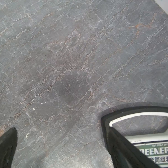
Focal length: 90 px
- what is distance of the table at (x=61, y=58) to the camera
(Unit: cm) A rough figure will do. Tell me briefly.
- It's roughly 20cm from the lens.
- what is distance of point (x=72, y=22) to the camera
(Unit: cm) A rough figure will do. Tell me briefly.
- It's roughly 23cm from the lens.
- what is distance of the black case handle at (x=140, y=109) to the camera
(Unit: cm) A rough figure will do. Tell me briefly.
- It's roughly 19cm from the lens.
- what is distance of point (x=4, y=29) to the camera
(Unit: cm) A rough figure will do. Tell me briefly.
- It's roughly 20cm from the lens.
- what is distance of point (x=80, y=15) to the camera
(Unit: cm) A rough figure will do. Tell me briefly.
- It's roughly 23cm from the lens.
